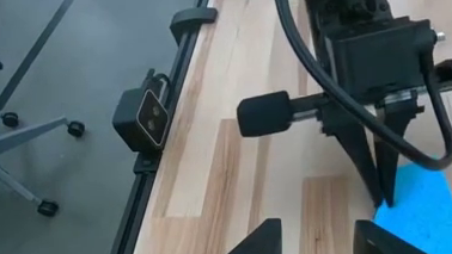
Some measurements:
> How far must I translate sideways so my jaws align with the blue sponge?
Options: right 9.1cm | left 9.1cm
right 9.1cm
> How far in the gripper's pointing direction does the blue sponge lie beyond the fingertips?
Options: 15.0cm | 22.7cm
15.0cm
